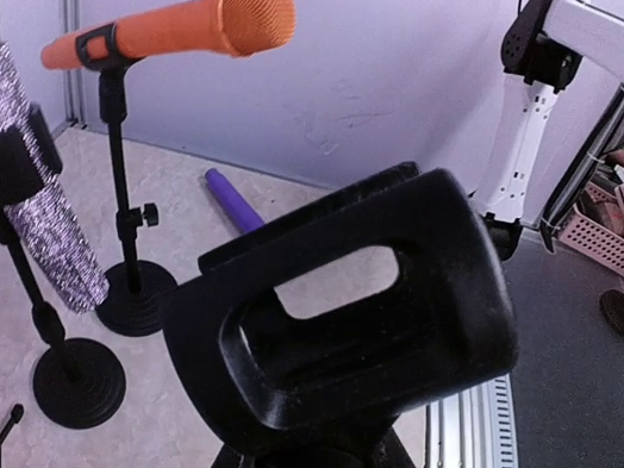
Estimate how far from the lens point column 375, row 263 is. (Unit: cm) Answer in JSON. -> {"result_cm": 64.5}
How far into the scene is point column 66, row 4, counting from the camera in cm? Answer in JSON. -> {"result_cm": 59.7}
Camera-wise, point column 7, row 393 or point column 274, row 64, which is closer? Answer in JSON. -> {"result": "point column 7, row 393"}
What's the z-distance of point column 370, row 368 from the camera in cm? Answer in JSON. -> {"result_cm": 6.2}
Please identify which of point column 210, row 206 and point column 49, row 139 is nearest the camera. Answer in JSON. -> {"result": "point column 49, row 139"}
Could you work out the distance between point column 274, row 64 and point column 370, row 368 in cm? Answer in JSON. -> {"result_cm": 69.6}
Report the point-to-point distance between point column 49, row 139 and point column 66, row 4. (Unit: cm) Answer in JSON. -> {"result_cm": 62.2}
